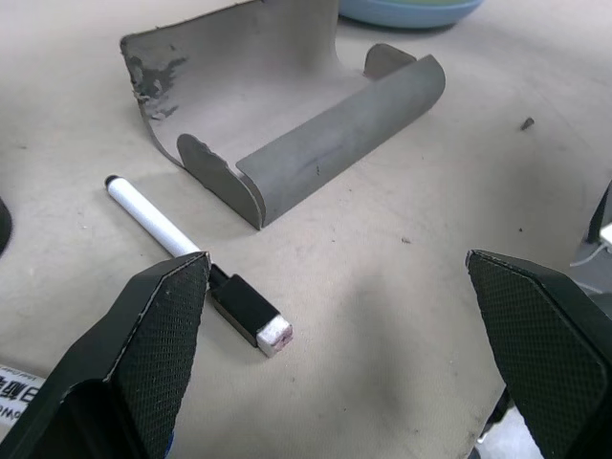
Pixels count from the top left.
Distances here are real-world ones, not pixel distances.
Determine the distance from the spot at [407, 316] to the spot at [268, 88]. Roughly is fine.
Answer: 7 inches.
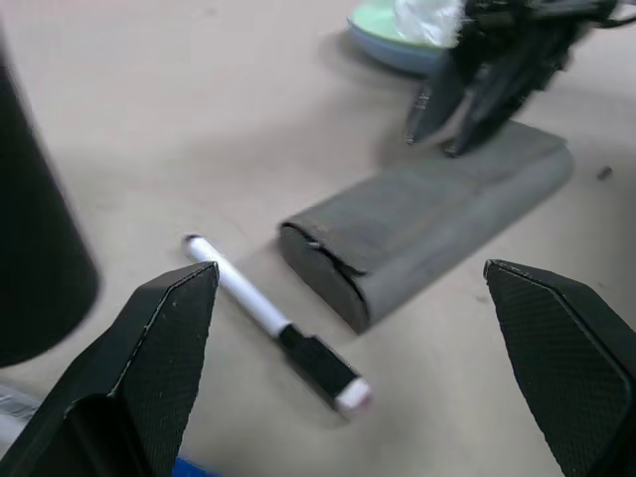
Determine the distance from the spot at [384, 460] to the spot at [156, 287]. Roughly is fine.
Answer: 4 inches.
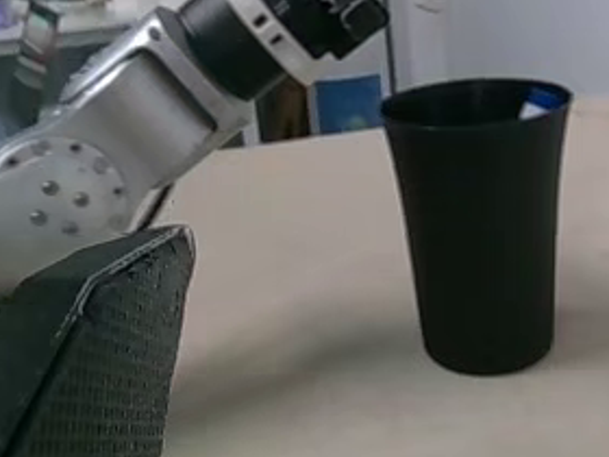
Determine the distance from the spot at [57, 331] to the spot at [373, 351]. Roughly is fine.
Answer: 14 inches.
